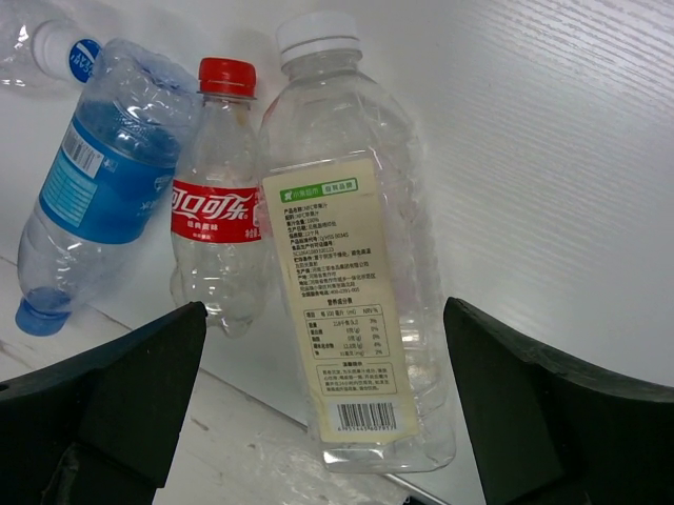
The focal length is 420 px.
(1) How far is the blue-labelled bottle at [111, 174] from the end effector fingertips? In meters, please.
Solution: 0.16
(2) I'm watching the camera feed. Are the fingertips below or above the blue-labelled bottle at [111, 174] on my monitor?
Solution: below
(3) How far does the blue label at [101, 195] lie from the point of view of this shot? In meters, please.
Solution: 0.24
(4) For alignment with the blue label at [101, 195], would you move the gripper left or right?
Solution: left
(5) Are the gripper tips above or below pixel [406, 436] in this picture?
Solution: above
